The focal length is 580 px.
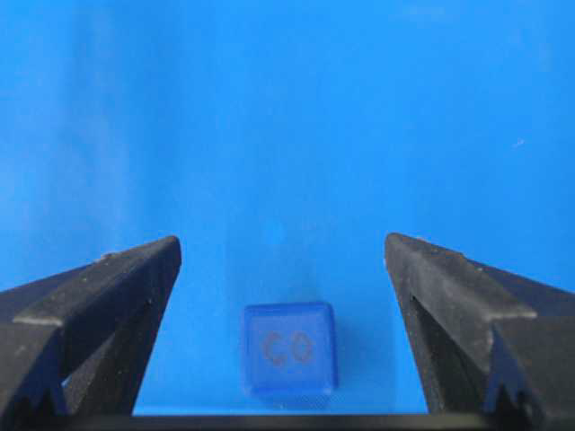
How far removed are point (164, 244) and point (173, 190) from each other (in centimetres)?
16.4

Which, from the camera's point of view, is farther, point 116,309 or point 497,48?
point 497,48

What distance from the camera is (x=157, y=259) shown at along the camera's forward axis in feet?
0.459

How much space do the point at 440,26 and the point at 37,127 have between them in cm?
23.1

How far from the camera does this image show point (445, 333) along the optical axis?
0.430 ft

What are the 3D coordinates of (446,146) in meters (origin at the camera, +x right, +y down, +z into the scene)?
(0.087, -0.040, 0.309)

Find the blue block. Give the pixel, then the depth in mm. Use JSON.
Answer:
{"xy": [289, 348], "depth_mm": 219}

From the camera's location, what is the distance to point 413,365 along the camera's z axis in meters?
0.278

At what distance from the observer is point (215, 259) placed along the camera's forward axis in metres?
0.296

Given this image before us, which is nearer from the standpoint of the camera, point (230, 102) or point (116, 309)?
point (116, 309)

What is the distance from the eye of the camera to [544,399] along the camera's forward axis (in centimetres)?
8.1

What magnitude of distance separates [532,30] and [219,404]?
0.262 metres

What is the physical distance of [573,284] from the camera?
289 mm

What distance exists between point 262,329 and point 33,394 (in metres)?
0.139

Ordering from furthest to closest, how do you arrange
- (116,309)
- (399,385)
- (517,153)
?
(517,153) > (399,385) > (116,309)

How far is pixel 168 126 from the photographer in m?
0.318

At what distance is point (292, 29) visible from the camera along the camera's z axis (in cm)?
33.1

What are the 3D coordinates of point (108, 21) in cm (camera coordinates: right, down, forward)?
(-10.1, -11.6, 33.6)
